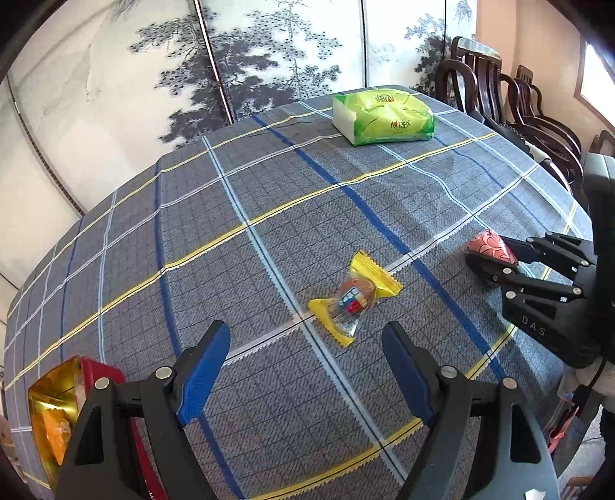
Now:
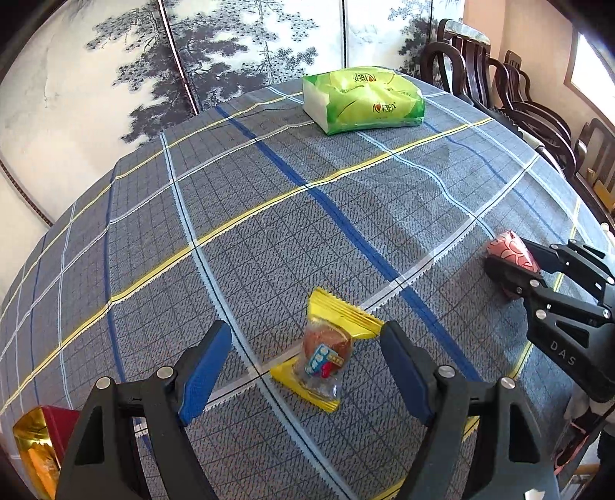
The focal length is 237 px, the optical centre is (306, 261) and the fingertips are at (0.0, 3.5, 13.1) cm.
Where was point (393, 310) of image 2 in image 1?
[406, 275]
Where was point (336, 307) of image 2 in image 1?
[365, 265]
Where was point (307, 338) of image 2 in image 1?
[344, 284]
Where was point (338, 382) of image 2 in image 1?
[365, 325]
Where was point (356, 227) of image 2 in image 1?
[377, 216]
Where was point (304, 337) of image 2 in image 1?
[339, 289]
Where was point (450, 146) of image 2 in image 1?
[455, 157]
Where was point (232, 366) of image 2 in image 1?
[280, 314]
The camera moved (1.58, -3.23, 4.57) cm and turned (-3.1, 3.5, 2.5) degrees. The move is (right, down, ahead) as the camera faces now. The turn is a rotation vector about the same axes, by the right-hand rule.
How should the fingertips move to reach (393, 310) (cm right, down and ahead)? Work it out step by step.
In image 1: (406, 275)
Lens distortion: small
Without the rotation = (406, 275) rotated by (3.1, -3.5, -2.5) degrees = (389, 258)
Shift in y = 258 - 310 = -52 px
Pixels from centre = 258 - 261 = -3 px
Depth = (focal length · move down - pixels from centre · move ahead) / shift = (237 · (-3.23) - (-3) · 4.57) / (-52) = (-765.51 - (-13.71)) / (-52) = -751.8 / (-52) = 14.5 cm
Right of the camera ≈ 5.7 cm
Down from the camera ≈ 3.2 cm
From the fingertips = (right, down, depth) - fingertips = (5.7, 3.2, 14.5) - (0.0, 3.5, 13.1) = (5.7, -0.3, 1.4) cm
If I closed now, would that point be between the fingertips? no
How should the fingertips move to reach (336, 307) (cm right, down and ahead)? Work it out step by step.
In image 1: (365, 265)
Lens distortion: small
Without the rotation = (365, 265) rotated by (3.1, -3.5, -2.5) degrees = (350, 250)
Shift in y = 250 - 307 = -57 px
Pixels from centre = 250 - 261 = -11 px
Depth = (focal length · move down - pixels from centre · move ahead) / shift = (237 · (-3.23) - (-11) · 4.57) / (-57) = (-765.51 - (-50.27)) / (-57) = -715.24 / (-57) = 12.5 cm
Right of the camera = (x - centre x) · depth / focal length = (336 - 306) · 12.5 / 237 = 1.6 cm
Down from the camera = (y - centre y) · depth / focal length = (307 - 261) · 12.5 / 237 = 2.4 cm
From the fingertips = (right, down, depth) - fingertips = (1.6, 2.4, 12.5) - (0.0, 3.5, 13.1) = (1.6, -1.1, -0.6) cm
If I closed now, would that point be between the fingertips? maybe
